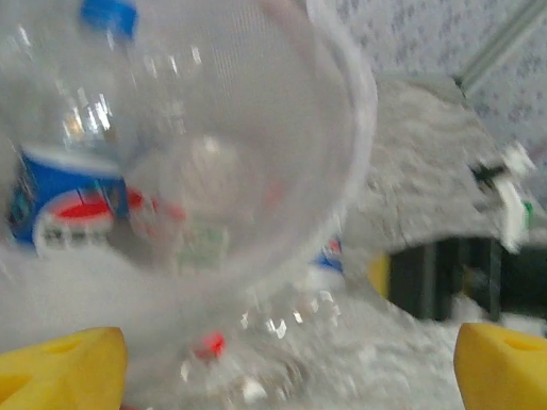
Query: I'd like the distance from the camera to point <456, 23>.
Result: Somewhere near 727 mm.
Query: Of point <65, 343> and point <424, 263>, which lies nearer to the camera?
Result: Point <65, 343> is closest.
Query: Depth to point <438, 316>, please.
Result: 289 mm.
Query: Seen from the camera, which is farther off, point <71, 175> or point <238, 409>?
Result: The farther one is point <238, 409>.
